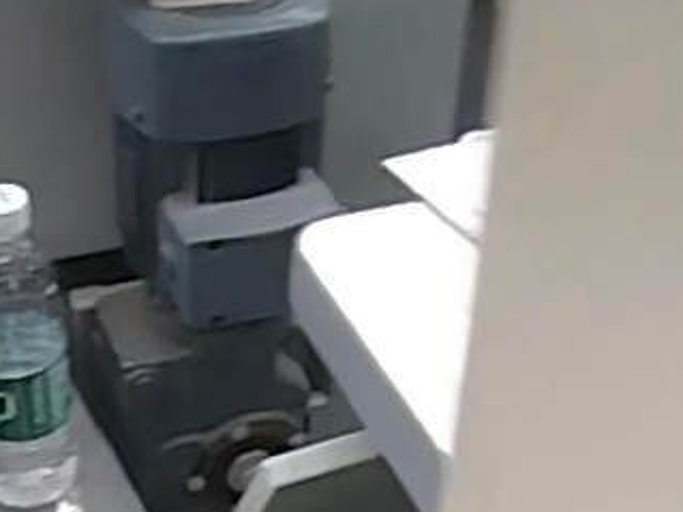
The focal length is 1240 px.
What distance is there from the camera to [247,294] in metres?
0.84

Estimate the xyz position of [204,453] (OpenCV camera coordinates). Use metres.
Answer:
(-0.112, 0.160, 1.010)

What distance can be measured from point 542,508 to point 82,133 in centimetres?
91.6

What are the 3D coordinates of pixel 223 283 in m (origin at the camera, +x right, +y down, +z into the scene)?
(-0.079, 0.019, 0.835)

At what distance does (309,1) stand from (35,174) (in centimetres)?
36.8

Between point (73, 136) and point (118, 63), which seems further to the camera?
point (73, 136)

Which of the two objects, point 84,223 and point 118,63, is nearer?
point 118,63

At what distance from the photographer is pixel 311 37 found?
80.0cm

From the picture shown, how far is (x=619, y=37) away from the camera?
0.319 feet

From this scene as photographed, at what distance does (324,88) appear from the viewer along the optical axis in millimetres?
811

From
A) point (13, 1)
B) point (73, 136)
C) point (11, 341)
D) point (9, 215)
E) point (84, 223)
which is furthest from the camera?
point (84, 223)

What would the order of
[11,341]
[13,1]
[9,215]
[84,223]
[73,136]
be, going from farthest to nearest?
[84,223] → [73,136] → [13,1] → [11,341] → [9,215]

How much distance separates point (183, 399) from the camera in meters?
0.97

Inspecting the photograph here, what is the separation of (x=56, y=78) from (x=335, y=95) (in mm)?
238

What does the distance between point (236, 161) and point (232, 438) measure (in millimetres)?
268

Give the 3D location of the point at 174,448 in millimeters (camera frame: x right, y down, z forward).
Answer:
(-134, 155, 997)

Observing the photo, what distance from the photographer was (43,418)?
2.542ft

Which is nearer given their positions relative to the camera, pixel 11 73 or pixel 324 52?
pixel 324 52

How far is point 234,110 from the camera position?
2.650 ft

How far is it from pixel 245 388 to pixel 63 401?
0.22 meters

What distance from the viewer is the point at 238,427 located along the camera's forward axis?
1008 millimetres

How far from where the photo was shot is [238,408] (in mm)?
997

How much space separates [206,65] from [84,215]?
361 millimetres
